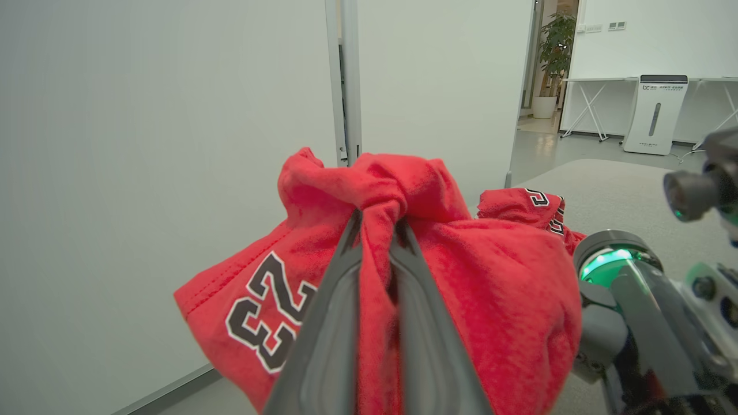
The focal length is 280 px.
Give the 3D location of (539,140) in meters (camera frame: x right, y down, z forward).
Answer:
(2.105, -0.712, 3.455)

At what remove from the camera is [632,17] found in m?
2.736

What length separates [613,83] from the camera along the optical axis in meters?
3.065

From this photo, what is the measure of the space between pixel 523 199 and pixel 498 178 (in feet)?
3.210

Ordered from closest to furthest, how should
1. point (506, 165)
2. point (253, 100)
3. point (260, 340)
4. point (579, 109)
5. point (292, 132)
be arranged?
point (260, 340) → point (253, 100) → point (292, 132) → point (506, 165) → point (579, 109)

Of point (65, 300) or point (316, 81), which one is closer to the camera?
point (65, 300)

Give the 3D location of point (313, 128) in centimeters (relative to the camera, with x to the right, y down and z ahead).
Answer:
(-12.7, -16.1, 65.2)

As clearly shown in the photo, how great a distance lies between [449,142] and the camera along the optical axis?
1.014 m

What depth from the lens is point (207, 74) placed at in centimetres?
48.7

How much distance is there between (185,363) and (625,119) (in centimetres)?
429.1

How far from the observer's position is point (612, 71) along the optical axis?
3015mm

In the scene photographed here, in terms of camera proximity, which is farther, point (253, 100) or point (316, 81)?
point (316, 81)

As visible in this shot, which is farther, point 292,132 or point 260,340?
point 292,132

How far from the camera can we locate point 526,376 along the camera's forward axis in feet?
0.238

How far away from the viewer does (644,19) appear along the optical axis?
2.662 m

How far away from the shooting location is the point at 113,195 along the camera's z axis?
1.444 ft

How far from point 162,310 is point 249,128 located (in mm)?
392

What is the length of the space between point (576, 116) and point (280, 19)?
4.139m

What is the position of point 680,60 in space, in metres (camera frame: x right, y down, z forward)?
(2.991, -1.328, 2.523)

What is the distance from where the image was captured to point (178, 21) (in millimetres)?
438

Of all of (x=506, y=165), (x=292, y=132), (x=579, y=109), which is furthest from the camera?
(x=579, y=109)

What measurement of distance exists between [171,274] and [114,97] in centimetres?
32.1

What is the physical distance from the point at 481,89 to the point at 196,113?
96.1 cm
